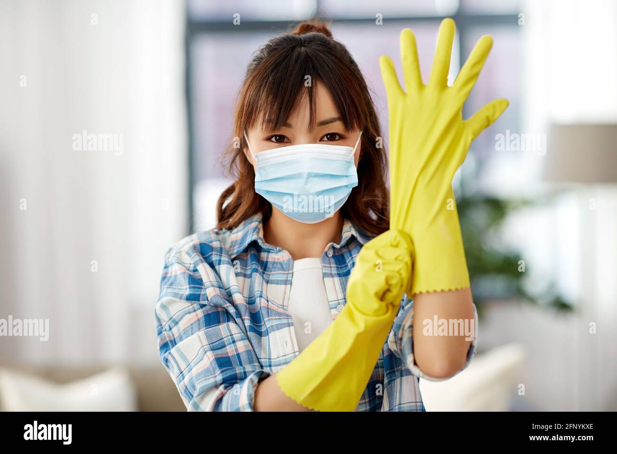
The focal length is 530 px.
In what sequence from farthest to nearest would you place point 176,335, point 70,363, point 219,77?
point 219,77
point 70,363
point 176,335

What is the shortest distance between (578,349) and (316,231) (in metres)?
1.77

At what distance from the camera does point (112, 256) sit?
6.91ft

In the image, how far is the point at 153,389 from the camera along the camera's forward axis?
1.72 meters

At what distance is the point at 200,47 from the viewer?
2.15 meters

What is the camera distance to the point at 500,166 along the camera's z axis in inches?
91.0

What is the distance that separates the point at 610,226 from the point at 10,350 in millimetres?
2303

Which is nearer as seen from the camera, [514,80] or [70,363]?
[70,363]

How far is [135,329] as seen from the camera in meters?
2.09

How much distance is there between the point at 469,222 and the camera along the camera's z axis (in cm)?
221

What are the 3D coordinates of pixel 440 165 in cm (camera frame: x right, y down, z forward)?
(18, -9, 74)

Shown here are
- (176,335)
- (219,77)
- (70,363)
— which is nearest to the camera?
(176,335)

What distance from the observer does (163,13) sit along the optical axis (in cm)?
210

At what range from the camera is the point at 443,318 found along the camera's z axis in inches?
27.9

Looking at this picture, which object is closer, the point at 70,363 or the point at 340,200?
the point at 340,200

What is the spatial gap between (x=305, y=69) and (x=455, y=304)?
16.6 inches

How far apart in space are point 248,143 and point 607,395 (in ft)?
6.32

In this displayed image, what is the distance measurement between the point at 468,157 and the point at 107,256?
60.8 inches

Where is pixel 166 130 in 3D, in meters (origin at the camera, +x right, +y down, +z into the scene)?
(-0.57, -0.39, 2.13)

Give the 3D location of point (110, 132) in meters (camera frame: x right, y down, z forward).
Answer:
(-0.81, -0.38, 2.17)

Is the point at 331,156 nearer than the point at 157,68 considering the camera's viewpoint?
Yes

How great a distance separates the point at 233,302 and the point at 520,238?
1780mm
